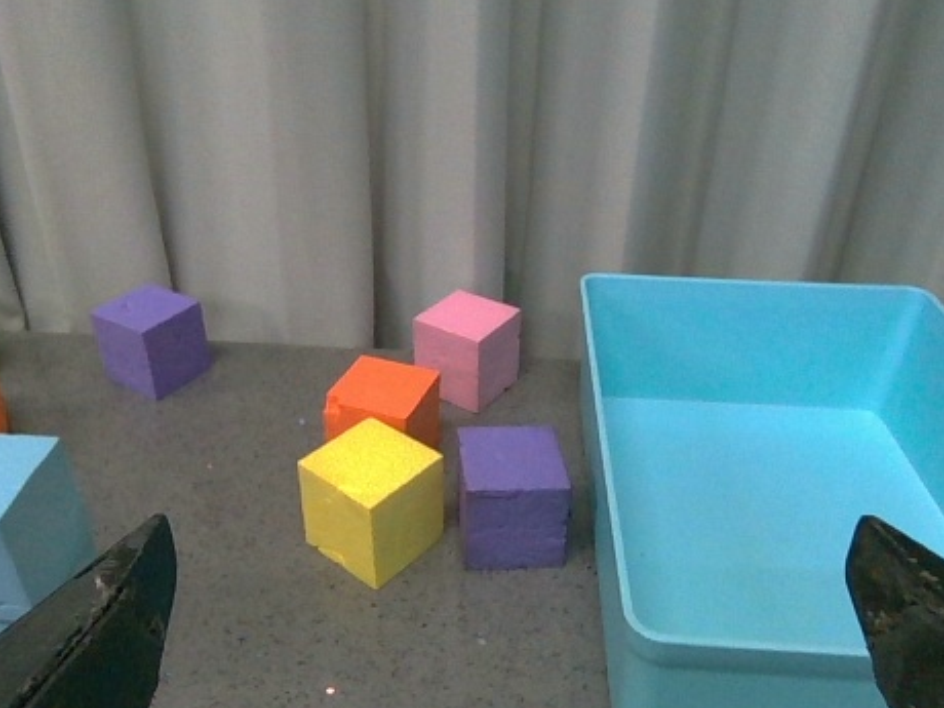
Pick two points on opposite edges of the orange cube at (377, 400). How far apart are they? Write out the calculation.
Real size ~ 7.2 cm
Opposite edges: (328, 396), (438, 405)
Size in pixels = sqrt((438 - 328)**2 + (405 - 396)**2) = 110 px
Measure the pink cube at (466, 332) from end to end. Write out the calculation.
Real size ~ 9.1 cm
Opposite edges: (463, 406), (468, 292)
Size in pixels = sqrt((468 - 463)**2 + (406 - 292)**2) = 114 px
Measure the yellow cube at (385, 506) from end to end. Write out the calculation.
Real size ~ 9.1 cm
Opposite edges: (311, 455), (436, 541)
Size in pixels = sqrt((436 - 311)**2 + (541 - 455)**2) = 152 px
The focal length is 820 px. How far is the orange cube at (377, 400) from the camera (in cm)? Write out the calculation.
Depth = focal length * real size / size in pixels = 820 * 7.2 / 110 = 53.7 cm
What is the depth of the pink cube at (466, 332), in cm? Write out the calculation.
Depth = focal length * real size / size in pixels = 820 * 9.1 / 114 = 65.5 cm
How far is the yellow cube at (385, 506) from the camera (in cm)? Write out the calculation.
Depth = focal length * real size / size in pixels = 820 * 9.1 / 152 = 49.1 cm
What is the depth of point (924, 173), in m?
0.631
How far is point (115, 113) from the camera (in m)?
0.614
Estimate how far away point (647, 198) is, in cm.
63.5
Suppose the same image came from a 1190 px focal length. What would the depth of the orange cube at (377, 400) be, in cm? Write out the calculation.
Depth = focal length * real size / size in pixels = 1190 * 7.2 / 110 = 77.9 cm
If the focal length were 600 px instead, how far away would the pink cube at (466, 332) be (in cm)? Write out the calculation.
Depth = focal length * real size / size in pixels = 600 * 9.1 / 114 = 47.9 cm
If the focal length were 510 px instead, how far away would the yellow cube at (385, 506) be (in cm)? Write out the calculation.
Depth = focal length * real size / size in pixels = 510 * 9.1 / 152 = 30.5 cm
